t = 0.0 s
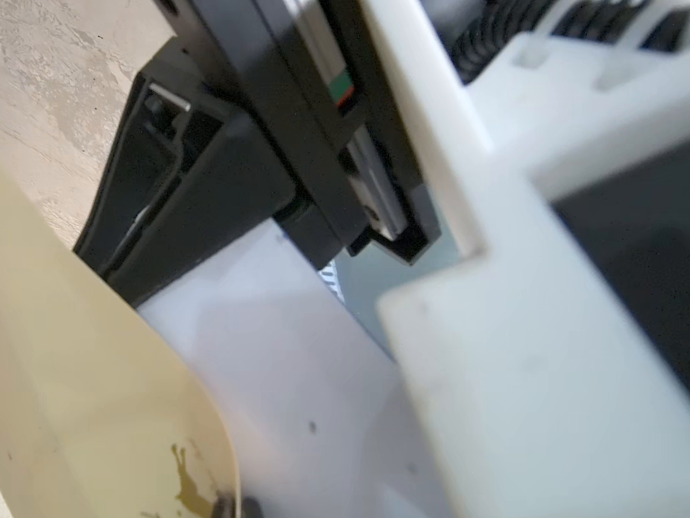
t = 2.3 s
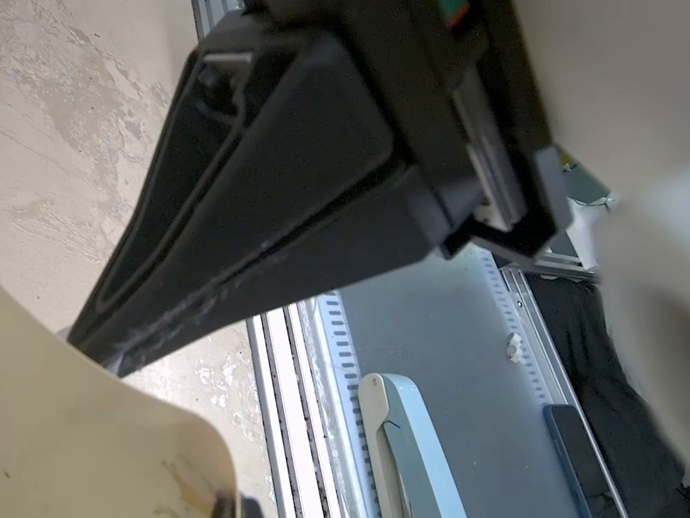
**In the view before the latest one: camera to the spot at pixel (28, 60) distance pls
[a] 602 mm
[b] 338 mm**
b

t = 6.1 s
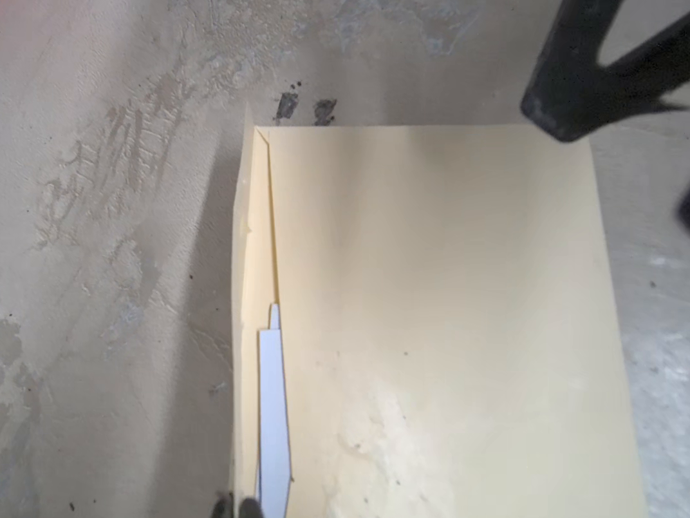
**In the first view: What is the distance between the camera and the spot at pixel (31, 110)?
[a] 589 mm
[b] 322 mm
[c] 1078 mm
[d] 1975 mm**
b

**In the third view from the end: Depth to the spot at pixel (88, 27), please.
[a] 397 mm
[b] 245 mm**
a

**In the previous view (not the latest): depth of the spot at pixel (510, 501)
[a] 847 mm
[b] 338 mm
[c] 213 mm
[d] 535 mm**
d

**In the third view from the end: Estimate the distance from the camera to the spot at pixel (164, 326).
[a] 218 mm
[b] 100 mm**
b

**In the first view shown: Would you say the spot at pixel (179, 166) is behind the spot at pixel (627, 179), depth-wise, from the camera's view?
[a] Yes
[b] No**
a

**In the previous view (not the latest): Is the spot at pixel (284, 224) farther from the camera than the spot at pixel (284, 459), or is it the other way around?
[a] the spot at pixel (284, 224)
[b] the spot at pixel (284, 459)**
b

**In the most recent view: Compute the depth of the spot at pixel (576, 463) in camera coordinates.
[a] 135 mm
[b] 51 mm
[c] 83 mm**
a

